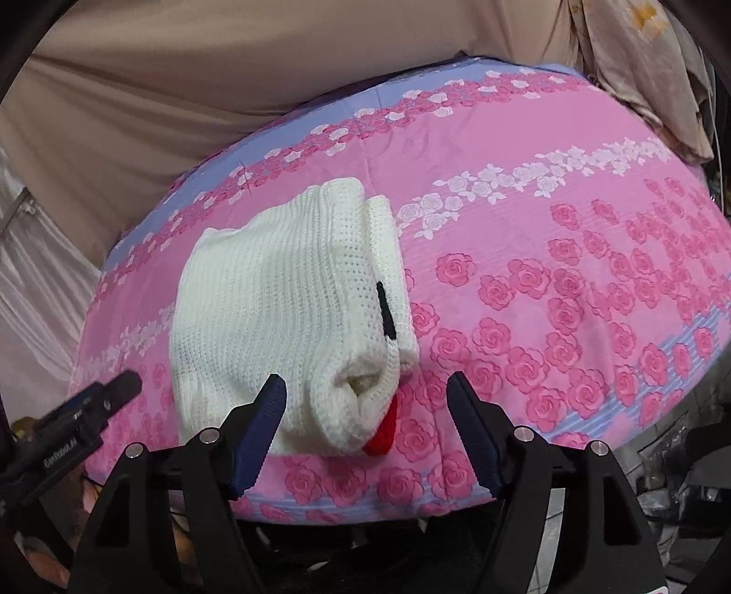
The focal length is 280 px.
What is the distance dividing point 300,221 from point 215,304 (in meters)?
0.110

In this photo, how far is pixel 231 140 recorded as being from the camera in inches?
24.96

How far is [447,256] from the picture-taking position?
25.3 cm

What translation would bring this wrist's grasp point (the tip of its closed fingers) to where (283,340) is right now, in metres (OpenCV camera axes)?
(-0.059, -0.013, 0.057)

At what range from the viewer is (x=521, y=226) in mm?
242

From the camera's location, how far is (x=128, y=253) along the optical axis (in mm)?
559

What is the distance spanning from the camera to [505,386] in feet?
0.612

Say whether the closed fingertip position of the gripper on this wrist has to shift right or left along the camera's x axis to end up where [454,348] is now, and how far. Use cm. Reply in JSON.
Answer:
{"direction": "right", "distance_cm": 6.6}

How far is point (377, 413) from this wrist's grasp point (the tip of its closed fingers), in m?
0.039

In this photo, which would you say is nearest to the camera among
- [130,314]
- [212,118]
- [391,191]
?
[391,191]

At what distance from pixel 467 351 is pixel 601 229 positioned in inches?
7.90

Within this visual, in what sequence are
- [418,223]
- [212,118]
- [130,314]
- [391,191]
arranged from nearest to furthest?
1. [418,223]
2. [391,191]
3. [130,314]
4. [212,118]

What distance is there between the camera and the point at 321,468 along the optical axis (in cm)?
19.4

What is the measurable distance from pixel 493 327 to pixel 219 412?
8.64 inches

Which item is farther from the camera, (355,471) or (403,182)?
(403,182)

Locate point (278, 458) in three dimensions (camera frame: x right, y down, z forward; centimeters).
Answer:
(-7.7, 13.1, 20.8)

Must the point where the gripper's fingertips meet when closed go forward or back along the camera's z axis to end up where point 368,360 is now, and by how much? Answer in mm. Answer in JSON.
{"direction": "forward", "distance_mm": 34}

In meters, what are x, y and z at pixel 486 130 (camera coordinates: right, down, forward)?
(0.171, -0.254, 0.328)

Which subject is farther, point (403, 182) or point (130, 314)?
point (130, 314)

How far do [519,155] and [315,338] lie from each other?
1.086ft

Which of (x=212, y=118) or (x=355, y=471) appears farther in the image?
(x=212, y=118)

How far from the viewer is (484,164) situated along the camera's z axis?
29.6 cm

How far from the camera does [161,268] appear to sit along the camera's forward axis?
0.430 m

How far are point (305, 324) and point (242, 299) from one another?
0.253 ft

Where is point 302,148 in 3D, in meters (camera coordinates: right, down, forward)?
(-0.122, -0.288, 0.452)

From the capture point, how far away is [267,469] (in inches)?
8.04

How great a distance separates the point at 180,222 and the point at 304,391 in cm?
55.1
